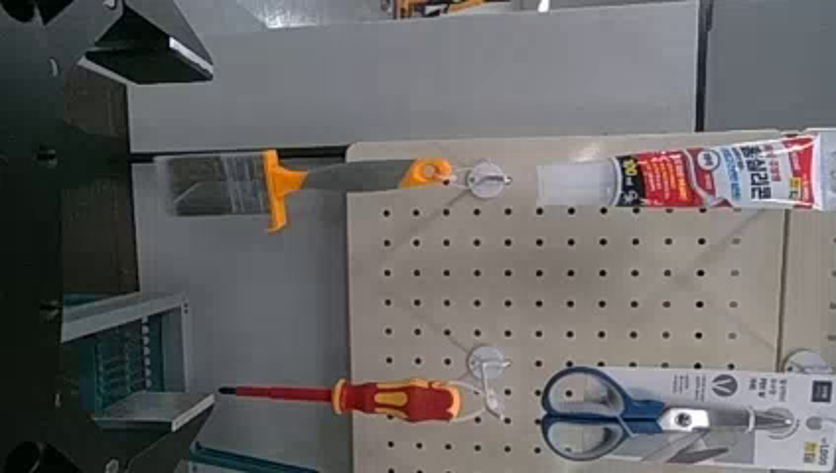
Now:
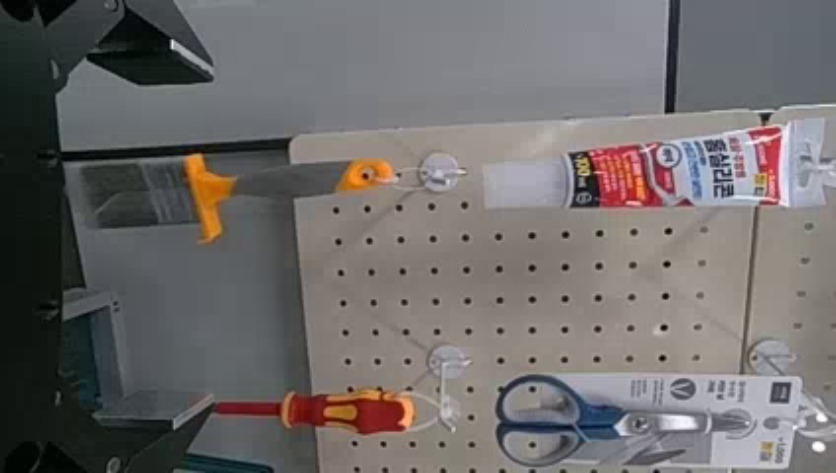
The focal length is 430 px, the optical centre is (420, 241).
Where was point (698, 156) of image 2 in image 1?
[736, 161]
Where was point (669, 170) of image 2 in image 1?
[709, 173]
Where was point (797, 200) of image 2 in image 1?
[829, 204]
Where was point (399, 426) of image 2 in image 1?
[447, 414]
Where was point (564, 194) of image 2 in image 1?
[612, 192]
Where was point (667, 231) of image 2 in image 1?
[700, 241]
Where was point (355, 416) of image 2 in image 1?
[405, 403]
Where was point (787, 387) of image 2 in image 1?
[828, 386]
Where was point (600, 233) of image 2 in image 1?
[636, 241]
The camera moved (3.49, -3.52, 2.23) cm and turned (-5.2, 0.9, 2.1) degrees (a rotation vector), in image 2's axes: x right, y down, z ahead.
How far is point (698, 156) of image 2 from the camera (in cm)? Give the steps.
In image 1: (736, 161)
Lens distortion: small
Without the rotation = (736, 161) rotated by (5.2, -0.9, -2.1) degrees = (729, 109)
Disparity in y = 109 − 156 = -47 px
Pixels from centre = 109 − 241 = -132 px
Depth = (focal length × move down − pixels from centre × move ahead) / disparity = (430 × (-3.52) − (-132) × 2.23) / (-47) = (-1513.6 − (-294.36)) / (-47) = -1219.24 / (-47) = 25.9 cm
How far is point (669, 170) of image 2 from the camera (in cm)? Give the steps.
In image 1: (709, 173)
Lens distortion: small
Without the rotation = (709, 173) rotated by (5.2, -0.9, -2.1) degrees = (701, 123)
Disparity in y = 123 − 170 = -47 px
Pixels from centre = 123 − 241 = -118 px
Depth = (focal length × move down − pixels from centre × move ahead) / disparity = (430 × (-3.52) − (-118) × 2.23) / (-47) = (-1513.6 − (-263.14)) / (-47) = -1250.46 / (-47) = 26.6 cm
